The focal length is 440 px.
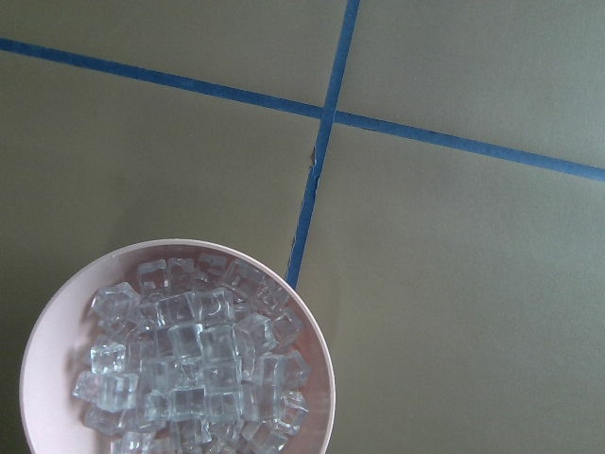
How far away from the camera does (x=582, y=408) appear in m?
0.375

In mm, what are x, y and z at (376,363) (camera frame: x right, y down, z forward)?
(63, 118, 375)

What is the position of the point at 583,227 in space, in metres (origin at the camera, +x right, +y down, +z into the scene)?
(0.238, 0.002, 0.370)

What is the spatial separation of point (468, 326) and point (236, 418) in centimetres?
20.5

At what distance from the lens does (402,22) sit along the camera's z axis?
1.196 ft

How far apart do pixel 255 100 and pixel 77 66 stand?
6.04 inches

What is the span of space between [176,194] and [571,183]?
1.097 ft

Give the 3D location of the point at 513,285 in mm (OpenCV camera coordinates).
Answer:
(179, 51, 372)

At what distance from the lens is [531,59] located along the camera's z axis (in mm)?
365

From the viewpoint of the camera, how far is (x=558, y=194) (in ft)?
1.211

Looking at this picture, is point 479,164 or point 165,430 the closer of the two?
point 165,430

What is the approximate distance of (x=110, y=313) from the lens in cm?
31.8

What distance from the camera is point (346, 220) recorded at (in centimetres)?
37.1

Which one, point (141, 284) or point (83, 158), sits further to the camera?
point (83, 158)

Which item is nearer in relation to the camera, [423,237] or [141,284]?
[141,284]

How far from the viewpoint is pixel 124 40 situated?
36.7 cm

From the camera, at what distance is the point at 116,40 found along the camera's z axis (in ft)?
1.204

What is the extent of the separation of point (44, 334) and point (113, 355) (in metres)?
0.050

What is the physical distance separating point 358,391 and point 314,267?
11.3 cm

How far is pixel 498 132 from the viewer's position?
36.7cm

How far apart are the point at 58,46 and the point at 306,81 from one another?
21.2 cm
